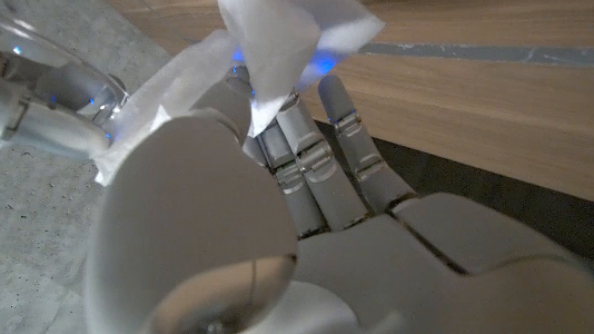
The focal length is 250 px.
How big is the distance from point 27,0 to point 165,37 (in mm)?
277

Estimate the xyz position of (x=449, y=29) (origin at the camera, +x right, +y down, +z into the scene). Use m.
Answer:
(0.125, -0.104, 0.219)

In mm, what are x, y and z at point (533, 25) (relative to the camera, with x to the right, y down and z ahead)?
(160, -89, 187)

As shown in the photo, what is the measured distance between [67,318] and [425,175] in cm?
108.0

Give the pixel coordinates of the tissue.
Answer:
(283, 30)

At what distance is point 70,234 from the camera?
66.9 centimetres

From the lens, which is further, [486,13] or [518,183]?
[518,183]

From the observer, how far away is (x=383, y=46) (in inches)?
10.81

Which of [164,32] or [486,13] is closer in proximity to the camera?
[486,13]

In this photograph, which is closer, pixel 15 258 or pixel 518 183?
pixel 518 183

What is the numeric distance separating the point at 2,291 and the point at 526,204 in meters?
1.15

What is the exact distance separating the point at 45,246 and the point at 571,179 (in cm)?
109.5

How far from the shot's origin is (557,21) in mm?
178

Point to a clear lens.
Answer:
(27, 47)

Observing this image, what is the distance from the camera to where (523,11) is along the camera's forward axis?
0.598 feet

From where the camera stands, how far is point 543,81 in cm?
22.4

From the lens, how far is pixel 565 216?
360mm

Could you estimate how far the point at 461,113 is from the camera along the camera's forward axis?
0.31m

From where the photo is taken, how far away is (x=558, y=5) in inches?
6.68
